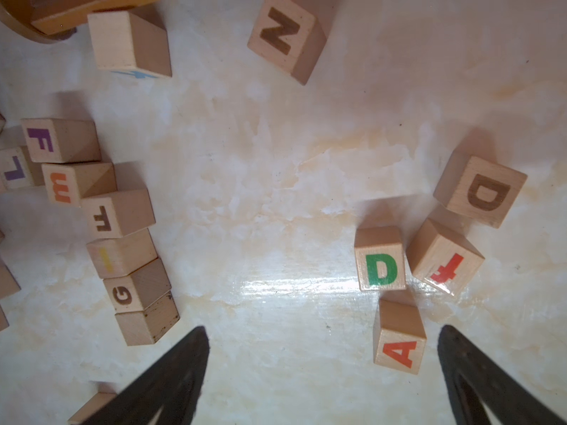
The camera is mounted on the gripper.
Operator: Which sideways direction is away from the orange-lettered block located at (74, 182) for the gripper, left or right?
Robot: Right
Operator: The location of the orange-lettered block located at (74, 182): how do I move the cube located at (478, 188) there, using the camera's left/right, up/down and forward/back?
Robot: Left 26.6 cm; up 0.8 cm; forward 5.0 cm
